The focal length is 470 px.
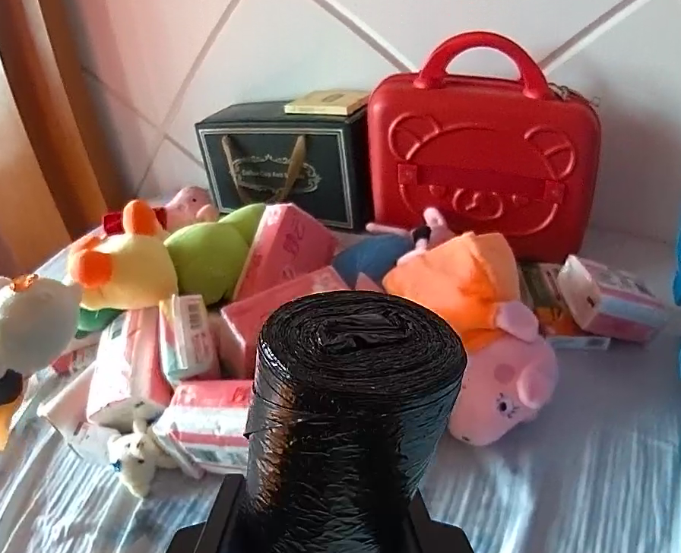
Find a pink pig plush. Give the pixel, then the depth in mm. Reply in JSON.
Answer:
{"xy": [511, 378], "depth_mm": 371}

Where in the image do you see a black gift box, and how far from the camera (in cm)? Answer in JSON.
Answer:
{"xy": [283, 165], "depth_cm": 69.4}

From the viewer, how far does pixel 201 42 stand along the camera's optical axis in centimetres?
75.2

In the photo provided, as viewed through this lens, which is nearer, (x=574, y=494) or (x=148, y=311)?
(x=574, y=494)

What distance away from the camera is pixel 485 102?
0.511 metres

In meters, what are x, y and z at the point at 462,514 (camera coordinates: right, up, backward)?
(0.104, -0.193, -0.344)

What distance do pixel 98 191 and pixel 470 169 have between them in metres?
0.761

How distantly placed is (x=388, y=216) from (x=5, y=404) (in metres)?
0.529

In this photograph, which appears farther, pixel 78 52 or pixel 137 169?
pixel 137 169

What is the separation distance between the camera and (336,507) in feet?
0.244

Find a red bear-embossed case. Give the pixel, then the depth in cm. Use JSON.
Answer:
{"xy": [481, 165], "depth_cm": 54.5}

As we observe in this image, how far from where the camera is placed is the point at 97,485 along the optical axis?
39.2 centimetres

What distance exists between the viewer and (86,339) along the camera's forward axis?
0.519 metres

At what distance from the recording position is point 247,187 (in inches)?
29.49

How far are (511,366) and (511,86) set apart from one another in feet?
1.160

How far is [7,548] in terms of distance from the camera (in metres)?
0.325

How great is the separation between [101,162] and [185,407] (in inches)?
29.89

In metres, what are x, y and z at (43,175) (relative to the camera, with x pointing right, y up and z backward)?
(-0.638, 0.253, -0.869)

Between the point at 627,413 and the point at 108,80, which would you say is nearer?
the point at 627,413

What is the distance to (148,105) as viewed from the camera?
2.841 feet

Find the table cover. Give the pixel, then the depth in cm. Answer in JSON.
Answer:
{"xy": [519, 530], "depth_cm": 32.2}
